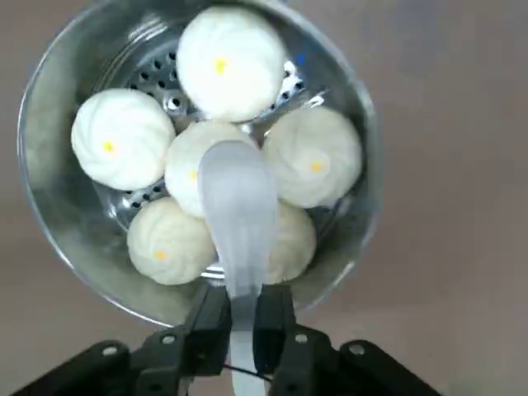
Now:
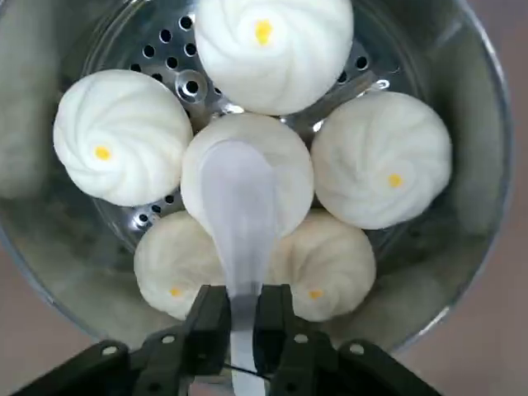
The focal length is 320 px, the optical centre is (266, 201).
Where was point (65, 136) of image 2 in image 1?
[81, 136]
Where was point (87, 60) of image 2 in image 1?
[98, 82]
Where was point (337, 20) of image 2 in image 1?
[272, 59]
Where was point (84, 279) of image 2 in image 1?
[88, 248]
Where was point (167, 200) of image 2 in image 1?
[154, 190]
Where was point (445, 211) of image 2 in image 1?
[362, 195]
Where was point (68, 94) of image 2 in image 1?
[84, 105]
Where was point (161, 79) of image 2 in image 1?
[153, 96]
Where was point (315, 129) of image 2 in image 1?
[266, 133]
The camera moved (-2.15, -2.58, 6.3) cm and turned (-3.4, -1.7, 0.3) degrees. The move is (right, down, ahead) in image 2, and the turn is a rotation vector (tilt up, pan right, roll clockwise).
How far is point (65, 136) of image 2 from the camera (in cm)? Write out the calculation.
Match in image 1: (81, 136)
Lens distortion: small
Corrected for the turn = (81, 136) rotated by (3.4, 1.7, -0.3) degrees = (91, 118)
Shift in x = 91 - 65 = 26 px
Pixels from centre = 91 - 266 = -175 px
Depth = (focal length * move right - pixels from centre * move ahead) / shift = (320 * (-2.15) - (-175) * 6.3) / 26 = (-688 - (-1102.5)) / 26 = 414.5 / 26 = 15.9 cm
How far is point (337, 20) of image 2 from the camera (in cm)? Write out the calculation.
Match in image 1: (272, 59)
Lens distortion: small
Corrected for the turn = (272, 59) rotated by (3.4, 1.7, -0.3) degrees = (281, 35)
Shift in x = 281 - 337 = -56 px
Pixels from centre = 281 - 266 = 15 px
Depth = (focal length * move right - pixels from centre * move ahead) / shift = (320 * (-2.15) - 15 * 6.3) / (-56) = (-688 - 94.5) / (-56) = -782.5 / (-56) = 14.0 cm
